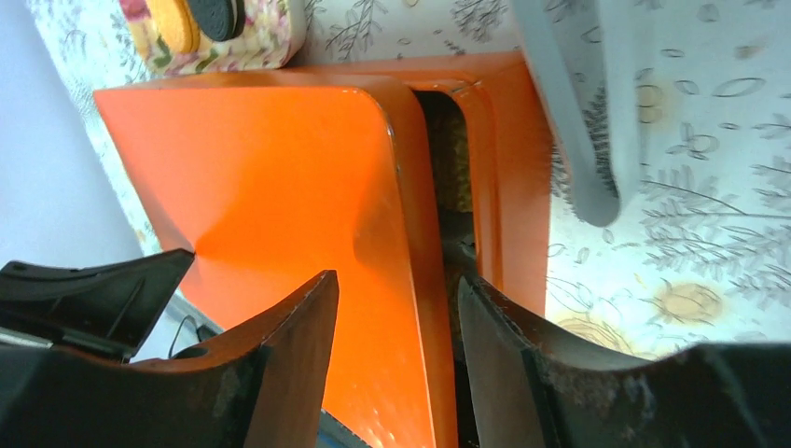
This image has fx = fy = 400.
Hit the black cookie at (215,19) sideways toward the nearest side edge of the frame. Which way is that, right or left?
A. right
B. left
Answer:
B.
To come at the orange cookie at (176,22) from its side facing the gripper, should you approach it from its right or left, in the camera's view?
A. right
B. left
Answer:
A.
